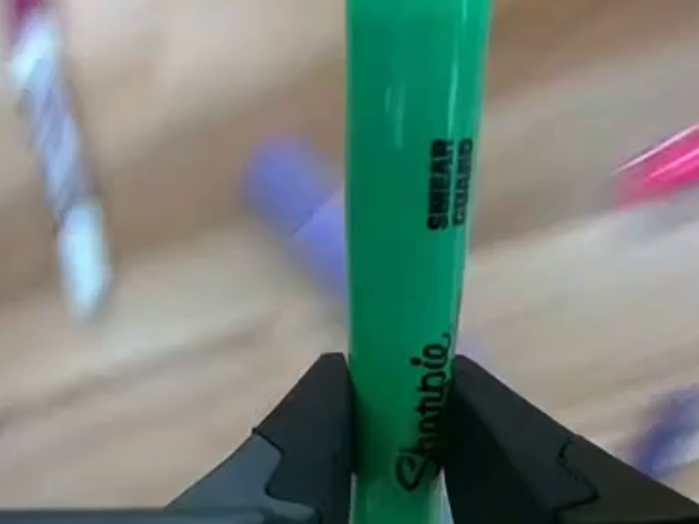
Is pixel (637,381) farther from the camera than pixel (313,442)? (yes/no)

yes

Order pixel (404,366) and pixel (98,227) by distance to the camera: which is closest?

pixel (404,366)

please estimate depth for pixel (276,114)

20.0 cm

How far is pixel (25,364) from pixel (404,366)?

17.9 cm

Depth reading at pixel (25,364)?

21.3 cm

